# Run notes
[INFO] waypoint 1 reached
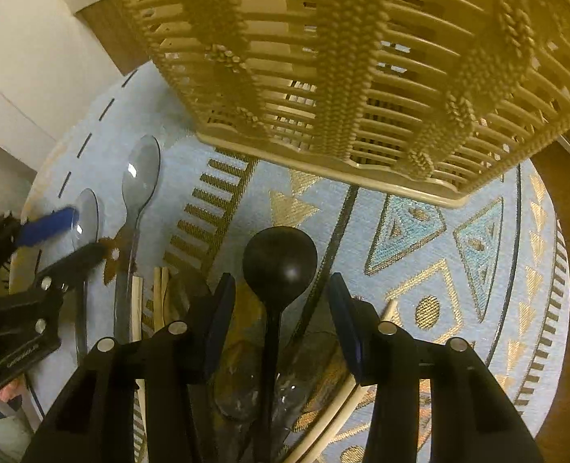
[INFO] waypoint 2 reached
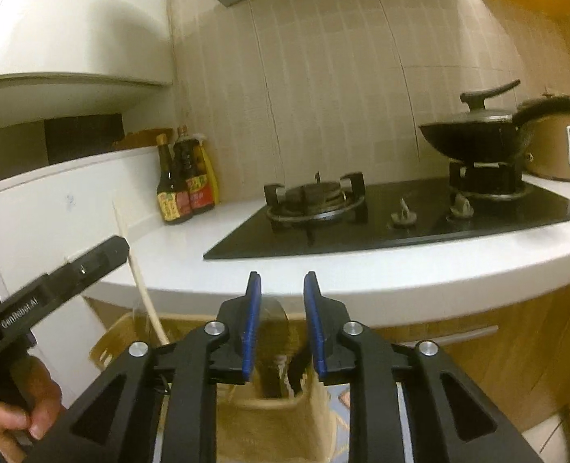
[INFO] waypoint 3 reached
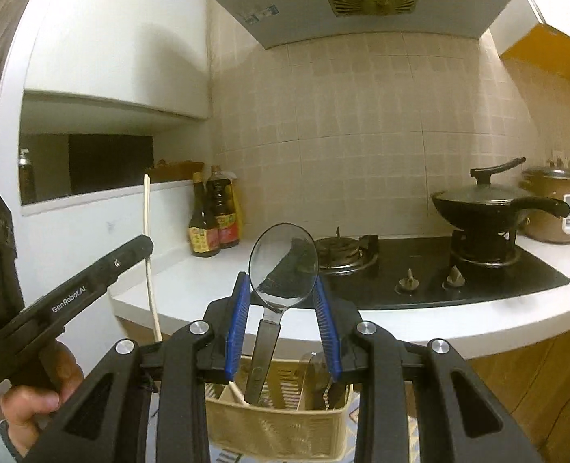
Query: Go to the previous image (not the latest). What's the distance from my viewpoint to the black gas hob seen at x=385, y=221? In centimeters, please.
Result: The camera is 37.2 cm from the black gas hob seen at x=385, y=221.
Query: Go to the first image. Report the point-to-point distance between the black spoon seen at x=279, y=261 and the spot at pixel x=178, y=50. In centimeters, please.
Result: Close to 10.2 cm.
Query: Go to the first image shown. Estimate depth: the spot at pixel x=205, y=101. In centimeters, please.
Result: Estimated at 11.2 cm.
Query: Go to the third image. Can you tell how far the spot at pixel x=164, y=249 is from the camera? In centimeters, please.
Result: Maybe 69.7 cm.
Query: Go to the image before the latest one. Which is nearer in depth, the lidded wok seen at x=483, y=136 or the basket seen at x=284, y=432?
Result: Should be the basket.
